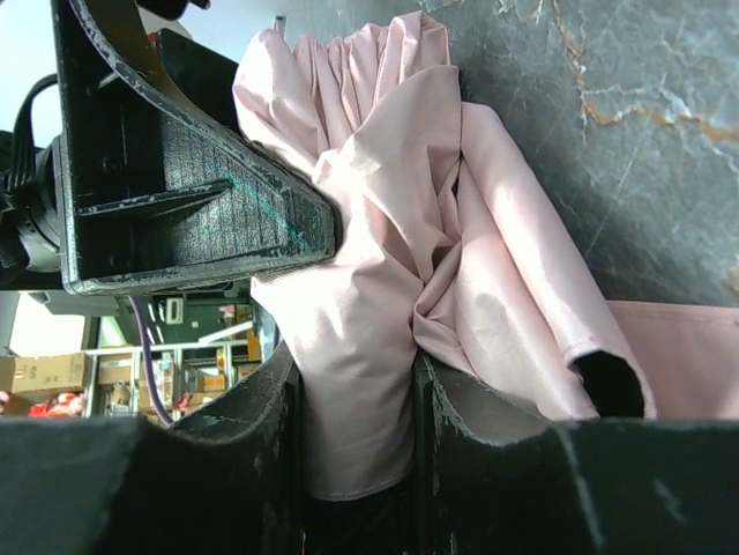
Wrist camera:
(1) What distance is there between the point at (613, 65) and the pink fabric at (359, 382)? (Unit: inches) Digits only.
Solution: 3
(2) Depth estimate for the pink fabric at (359, 382), please. (Unit: inches) Digits only.
Solution: 4
(3) What's the camera depth reading for the point at (133, 271)? (Unit: inches) Digits only.
Solution: 5
(4) In this picture, how far from the camera is the point at (76, 32)? (Unit: inches) Digits only.
Solution: 5
(5) I need the depth offset of the point at (405, 398) relative to the point at (673, 131), please. (Unit: inches) Digits only.
Solution: 2
(6) Let me know the depth of the point at (158, 495). (Unit: inches) Digits only.
Solution: 2
